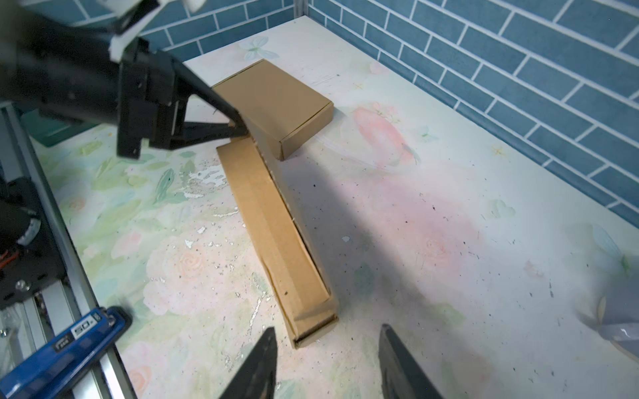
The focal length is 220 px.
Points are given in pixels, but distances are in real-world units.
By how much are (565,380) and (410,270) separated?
221 millimetres

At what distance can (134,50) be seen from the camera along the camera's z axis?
0.496 ft

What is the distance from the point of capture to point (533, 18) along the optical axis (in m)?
0.379

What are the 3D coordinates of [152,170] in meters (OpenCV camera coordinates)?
(-0.305, -0.064, 0.396)

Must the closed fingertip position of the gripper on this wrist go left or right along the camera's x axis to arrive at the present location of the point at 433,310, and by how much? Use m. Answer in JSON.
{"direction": "right", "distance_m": 0.152}

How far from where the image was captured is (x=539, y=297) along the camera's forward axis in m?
0.333

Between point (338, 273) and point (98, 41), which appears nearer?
point (98, 41)

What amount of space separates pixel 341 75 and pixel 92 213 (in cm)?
55.5

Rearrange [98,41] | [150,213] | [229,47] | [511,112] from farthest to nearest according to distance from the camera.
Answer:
[229,47] > [511,112] > [150,213] > [98,41]

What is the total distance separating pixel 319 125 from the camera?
1.484ft

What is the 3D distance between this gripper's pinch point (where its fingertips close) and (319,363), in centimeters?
22.3

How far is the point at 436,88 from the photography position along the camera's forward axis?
0.559 meters

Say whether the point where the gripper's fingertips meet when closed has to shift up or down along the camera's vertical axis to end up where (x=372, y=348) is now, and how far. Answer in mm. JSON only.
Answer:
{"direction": "down", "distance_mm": 117}

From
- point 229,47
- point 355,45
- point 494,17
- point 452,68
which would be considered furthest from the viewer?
point 355,45

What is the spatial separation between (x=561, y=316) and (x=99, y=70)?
1.863 feet

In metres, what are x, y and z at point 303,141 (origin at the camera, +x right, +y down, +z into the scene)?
(-0.042, -0.122, 0.440)

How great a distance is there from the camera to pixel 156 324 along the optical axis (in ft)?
0.938

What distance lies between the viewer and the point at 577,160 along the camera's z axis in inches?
17.06

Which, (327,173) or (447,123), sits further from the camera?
(447,123)

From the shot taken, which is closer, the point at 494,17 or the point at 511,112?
the point at 494,17

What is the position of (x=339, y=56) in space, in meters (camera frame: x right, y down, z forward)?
(0.038, -0.379, 0.597)

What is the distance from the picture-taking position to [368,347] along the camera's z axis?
0.288m

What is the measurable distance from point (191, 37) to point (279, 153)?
17.79 inches

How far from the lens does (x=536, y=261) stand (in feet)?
1.175

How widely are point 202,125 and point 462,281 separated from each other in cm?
38.9

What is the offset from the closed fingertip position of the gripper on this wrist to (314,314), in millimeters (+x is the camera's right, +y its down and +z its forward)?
(-7, 22, 72)

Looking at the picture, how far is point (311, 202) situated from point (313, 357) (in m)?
0.209
